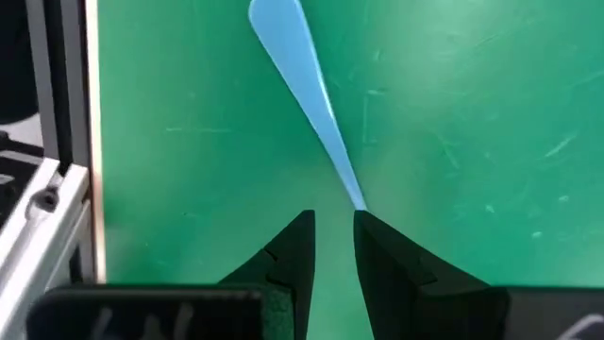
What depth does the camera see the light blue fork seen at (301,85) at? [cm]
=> 11.7 cm
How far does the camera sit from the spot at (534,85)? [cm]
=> 11.4 cm
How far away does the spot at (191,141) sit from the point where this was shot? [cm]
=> 12.9 cm
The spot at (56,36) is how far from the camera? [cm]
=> 11.4 cm
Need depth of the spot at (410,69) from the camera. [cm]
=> 11.4 cm
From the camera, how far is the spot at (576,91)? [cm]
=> 11.5 cm
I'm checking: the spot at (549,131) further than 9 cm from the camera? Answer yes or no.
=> yes
